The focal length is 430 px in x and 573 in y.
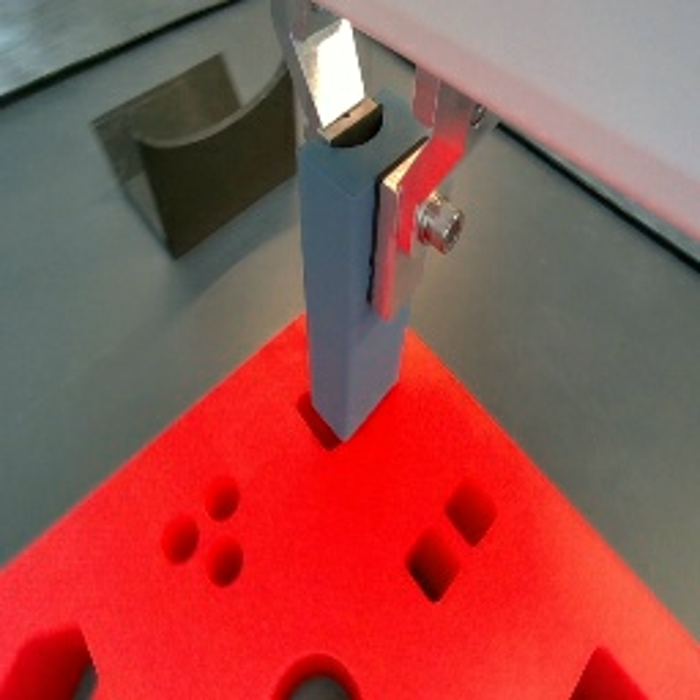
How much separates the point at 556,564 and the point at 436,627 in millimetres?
55

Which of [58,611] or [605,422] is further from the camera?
[605,422]

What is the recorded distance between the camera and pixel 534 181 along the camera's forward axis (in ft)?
1.188

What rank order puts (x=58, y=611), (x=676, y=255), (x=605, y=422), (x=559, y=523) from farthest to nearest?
1. (x=676, y=255)
2. (x=605, y=422)
3. (x=559, y=523)
4. (x=58, y=611)

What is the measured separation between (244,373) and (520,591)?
0.141 metres

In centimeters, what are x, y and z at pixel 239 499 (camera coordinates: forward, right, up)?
(18.2, -4.4, -4.7)

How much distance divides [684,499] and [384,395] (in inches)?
7.30

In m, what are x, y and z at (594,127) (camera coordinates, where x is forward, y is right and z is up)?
(0.062, 0.037, 0.025)

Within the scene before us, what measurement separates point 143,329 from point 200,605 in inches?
6.48

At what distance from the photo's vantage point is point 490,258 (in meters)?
0.320

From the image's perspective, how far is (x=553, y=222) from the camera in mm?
340

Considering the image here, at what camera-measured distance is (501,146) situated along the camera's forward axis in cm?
38.3

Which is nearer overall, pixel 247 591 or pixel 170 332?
pixel 247 591

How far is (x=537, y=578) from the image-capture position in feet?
0.561

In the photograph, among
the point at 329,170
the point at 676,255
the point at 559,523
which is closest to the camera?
the point at 329,170

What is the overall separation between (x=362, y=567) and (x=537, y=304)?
0.672ft

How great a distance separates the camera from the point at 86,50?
1.354ft

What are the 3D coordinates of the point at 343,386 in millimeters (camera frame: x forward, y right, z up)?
(171, 1, -10)

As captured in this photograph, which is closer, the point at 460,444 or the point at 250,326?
the point at 460,444

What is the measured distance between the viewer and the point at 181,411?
10.05 inches

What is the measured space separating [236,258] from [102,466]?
0.137 meters

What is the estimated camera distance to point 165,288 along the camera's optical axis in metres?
0.297

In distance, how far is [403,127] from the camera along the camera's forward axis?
13.3cm
